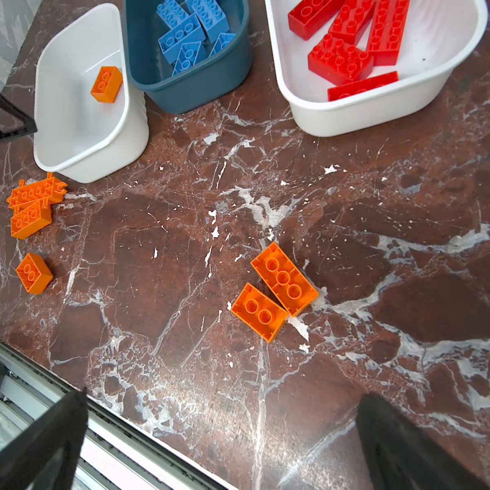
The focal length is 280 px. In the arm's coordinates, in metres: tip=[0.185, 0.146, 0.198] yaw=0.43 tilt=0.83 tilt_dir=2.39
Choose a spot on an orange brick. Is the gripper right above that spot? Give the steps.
Orange brick: at (286, 281)
Where the gripper would land: (290, 359)
Offset right in the image ~ 0.004 m
Offset up in the image ~ 0.068 m
Image right, in the arm's axes = (cos(yaw), sin(yaw)) = (cos(0.43), sin(0.43)) = (0.909, 0.417)
Image up, in the arm's axes = (-sin(yaw), cos(yaw)) = (-0.417, 0.909)
Move = offset right * image right + offset up * image up = 0.004 * (0.909, 0.417) + 0.068 * (-0.417, 0.909) = (-0.025, 0.063) m
Target = tip + move = (0.185, 0.146) + (-0.025, 0.063) = (0.160, 0.209) m
Distance to move = sqrt((-0.025)**2 + 0.063**2) = 0.068 m
Lined up (within 0.02 m)? 0.068 >= 0.02, so no
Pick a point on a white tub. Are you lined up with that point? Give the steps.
White tub: at (447, 24)
Where the gripper would land: (290, 359)
Offset right in the image ~ 0.170 m
Offset up in the image ~ 0.282 m
Image right, in the arm's axes = (cos(yaw), sin(yaw)) = (cos(0.43), sin(0.43)) = (0.909, 0.417)
Image up, in the arm's axes = (-sin(yaw), cos(yaw)) = (-0.417, 0.909)
Move = offset right * image right + offset up * image up = 0.170 * (0.909, 0.417) + 0.282 * (-0.417, 0.909) = (0.037, 0.327) m
Target = tip + move = (0.185, 0.146) + (0.037, 0.327) = (0.222, 0.473) m
Distance to move = sqrt(0.037**2 + 0.327**2) = 0.329 m
Lined up (within 0.02 m)? 0.329 >= 0.02, so no
